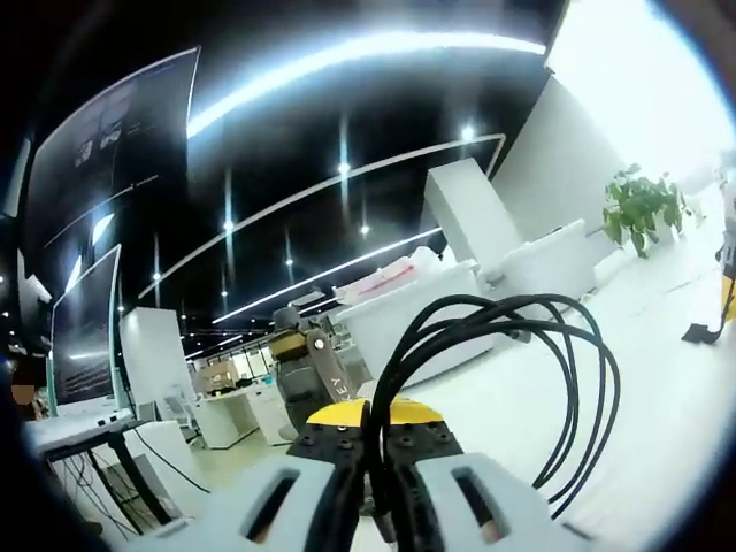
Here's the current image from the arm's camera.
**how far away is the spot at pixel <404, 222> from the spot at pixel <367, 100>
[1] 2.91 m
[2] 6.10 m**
[1]

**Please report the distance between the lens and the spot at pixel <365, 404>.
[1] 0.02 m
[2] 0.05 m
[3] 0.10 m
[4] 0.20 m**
[3]

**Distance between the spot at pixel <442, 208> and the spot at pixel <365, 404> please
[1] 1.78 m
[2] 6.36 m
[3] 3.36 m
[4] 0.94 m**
[3]

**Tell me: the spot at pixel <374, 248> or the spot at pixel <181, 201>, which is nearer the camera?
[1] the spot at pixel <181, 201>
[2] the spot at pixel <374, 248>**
[1]

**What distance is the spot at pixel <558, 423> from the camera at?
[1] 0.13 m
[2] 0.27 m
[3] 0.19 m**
[3]

